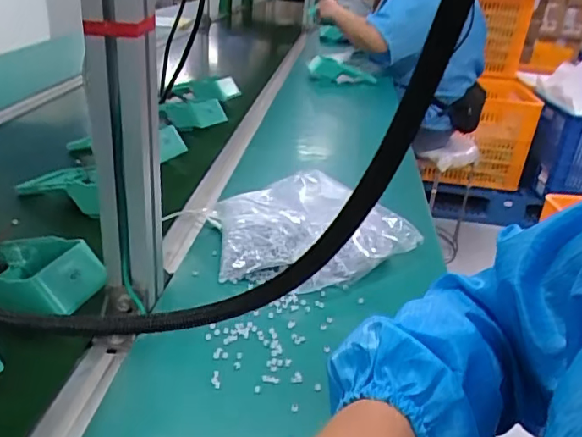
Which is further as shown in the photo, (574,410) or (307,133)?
(307,133)

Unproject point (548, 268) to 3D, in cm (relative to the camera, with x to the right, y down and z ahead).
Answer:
(16.2, 3.2, 33.8)

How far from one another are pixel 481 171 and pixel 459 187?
0.172m

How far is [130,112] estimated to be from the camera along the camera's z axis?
0.405 m

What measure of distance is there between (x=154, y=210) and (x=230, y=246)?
0.397ft

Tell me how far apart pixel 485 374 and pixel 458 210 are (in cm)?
211.5

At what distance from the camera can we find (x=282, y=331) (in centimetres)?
50.1

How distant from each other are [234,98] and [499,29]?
1745 mm

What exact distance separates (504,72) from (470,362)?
2.496 metres

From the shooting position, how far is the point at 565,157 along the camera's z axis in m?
2.192

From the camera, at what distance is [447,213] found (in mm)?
2326

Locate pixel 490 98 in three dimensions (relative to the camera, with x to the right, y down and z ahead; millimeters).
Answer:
(870, -523, 2341)

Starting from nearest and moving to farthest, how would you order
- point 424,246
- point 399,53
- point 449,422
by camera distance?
point 449,422, point 424,246, point 399,53

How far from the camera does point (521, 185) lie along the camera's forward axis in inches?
93.86

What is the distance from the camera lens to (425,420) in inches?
11.29

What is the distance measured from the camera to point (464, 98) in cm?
177.9

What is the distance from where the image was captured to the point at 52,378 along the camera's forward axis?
43.7 centimetres

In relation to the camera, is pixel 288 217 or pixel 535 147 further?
pixel 535 147

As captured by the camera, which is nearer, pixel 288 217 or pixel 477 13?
pixel 288 217

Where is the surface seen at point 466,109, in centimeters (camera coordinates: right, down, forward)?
(59.8, -37.0, 182.6)

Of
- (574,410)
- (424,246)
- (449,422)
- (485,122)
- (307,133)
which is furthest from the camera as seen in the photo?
(485,122)

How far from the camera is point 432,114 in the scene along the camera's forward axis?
5.564 ft

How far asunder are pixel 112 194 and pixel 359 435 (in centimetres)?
28.3
